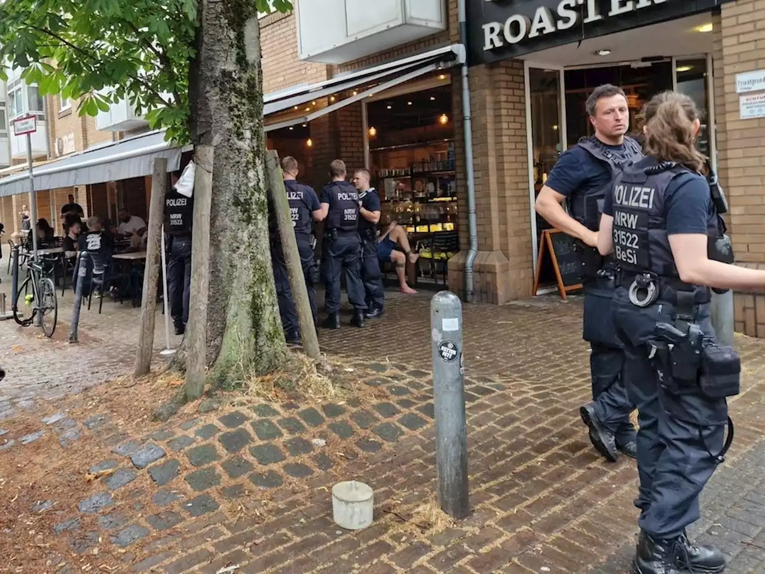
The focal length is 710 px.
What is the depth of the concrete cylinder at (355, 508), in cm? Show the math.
Edge pixels: (352, 480), (352, 530)
Actual span ~ 24.6 cm
Apparent span = 530 - 480 = 50 px
Distance = focal length * actual span / apparent span = 710 * 24.6 / 50 = 349.3 cm
